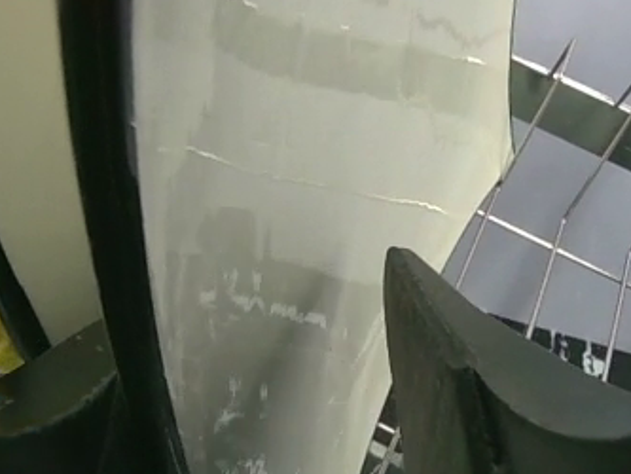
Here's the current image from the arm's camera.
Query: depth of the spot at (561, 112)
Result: It's 0.306 m away.
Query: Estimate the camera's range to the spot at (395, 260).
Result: The camera is 0.135 m from the spot at (395, 260).
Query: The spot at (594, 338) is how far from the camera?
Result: 0.681 m from the camera.
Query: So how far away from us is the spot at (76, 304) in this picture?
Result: I'd say 0.105 m.
